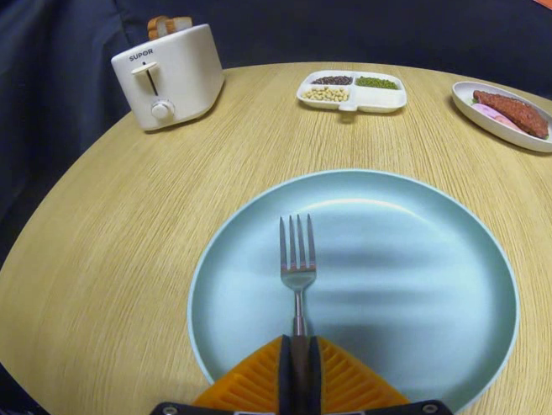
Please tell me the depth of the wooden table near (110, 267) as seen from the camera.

Its depth is about 20.7 cm.

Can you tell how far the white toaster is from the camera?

About 31.3 cm.

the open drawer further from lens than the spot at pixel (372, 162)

I can't find the open drawer in this picture.

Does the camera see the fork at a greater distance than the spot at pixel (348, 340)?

yes

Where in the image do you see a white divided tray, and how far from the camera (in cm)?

(354, 92), 36.0 cm

